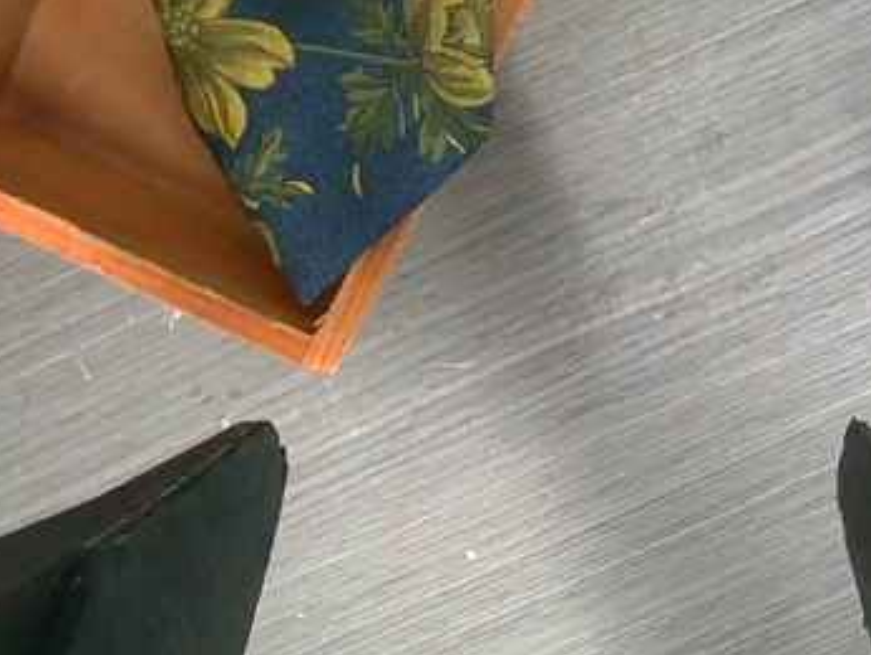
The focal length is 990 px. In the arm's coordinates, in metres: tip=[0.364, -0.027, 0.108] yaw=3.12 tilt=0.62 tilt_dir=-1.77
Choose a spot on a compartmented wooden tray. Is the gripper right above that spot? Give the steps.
Compartmented wooden tray: pixel (21, 102)
Going straight down, the gripper lands at: (512, 297)
Gap right in the picture ≈ -0.106 m
Gap up in the picture ≈ 0.048 m
Picture right, in the arm's axes = (cos(yaw), sin(yaw)) = (cos(3.12), sin(3.12)) = (-1.000, 0.022)
Picture up, in the arm's axes = (-sin(yaw), cos(yaw)) = (-0.022, -1.000)
Move = gap right * picture right + gap up * picture up = -0.106 * (-1.000, 0.022) + 0.048 * (-0.022, -1.000) = (0.105, -0.050) m
New position = tip + move = (0.364, -0.027) + (0.105, -0.050) = (0.469, -0.077) m
Distance to move = sqrt(0.105^2 + (-0.050)^2) = 0.116 m
Lined up (within 0.02 m)? 0.116 >= 0.02, so no
